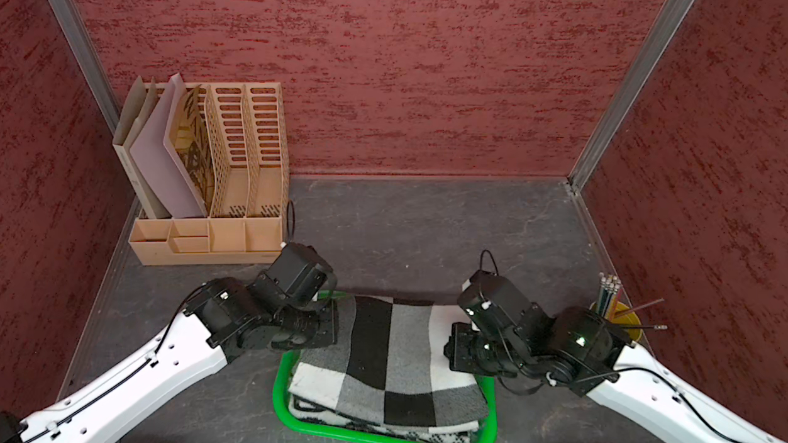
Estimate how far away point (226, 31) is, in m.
0.948
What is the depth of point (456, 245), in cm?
110.5
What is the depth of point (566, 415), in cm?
85.0
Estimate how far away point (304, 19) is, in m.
0.927
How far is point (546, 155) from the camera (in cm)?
121.7
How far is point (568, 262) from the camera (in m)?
1.069
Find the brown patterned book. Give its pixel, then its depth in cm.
(190, 134), 102.6 cm
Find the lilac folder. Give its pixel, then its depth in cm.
(167, 184), 97.0 cm
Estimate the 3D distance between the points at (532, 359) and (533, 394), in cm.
11.0
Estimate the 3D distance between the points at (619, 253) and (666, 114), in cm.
33.7
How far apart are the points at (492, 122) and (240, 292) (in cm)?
85.7
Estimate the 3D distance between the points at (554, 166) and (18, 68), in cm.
123.0
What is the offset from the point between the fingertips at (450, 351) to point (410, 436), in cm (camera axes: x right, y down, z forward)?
-6.1, 14.6, 2.1
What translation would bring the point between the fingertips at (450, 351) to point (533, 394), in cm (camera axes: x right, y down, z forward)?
7.1, 1.2, -14.8
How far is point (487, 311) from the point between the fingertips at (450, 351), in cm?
21.6
